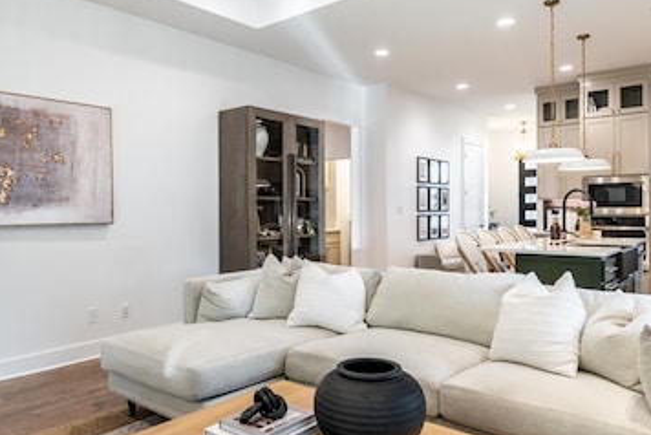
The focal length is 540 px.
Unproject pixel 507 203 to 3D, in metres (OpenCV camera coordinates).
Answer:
(3.67, -0.28, 11.12)

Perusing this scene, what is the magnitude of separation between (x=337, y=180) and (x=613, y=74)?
11.7 ft

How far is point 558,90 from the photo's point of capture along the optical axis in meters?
7.23

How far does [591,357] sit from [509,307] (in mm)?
400

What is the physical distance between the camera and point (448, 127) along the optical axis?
8.44 metres

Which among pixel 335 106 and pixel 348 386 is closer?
pixel 348 386

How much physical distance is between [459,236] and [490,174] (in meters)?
5.73

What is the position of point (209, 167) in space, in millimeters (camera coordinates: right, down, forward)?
(-1100, -473, 5035)

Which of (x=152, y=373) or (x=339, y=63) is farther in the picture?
(x=339, y=63)

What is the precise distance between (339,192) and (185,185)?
110 inches

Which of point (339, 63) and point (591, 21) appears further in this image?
point (339, 63)

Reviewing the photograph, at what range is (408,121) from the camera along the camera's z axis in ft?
24.5

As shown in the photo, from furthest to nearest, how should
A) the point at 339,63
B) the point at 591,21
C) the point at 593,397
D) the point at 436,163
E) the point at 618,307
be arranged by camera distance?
the point at 436,163
the point at 339,63
the point at 591,21
the point at 618,307
the point at 593,397

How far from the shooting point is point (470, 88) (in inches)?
293

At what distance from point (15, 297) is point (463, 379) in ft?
10.2

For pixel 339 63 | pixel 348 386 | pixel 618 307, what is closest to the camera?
pixel 348 386

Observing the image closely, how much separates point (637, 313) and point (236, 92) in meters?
4.07

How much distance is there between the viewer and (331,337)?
3.03m

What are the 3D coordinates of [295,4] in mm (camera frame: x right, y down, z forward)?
(-264, -1810, 4576)

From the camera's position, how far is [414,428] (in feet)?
5.16

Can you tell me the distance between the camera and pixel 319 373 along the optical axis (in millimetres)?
2658

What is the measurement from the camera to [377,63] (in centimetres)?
603

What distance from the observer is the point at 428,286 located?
3.13 meters
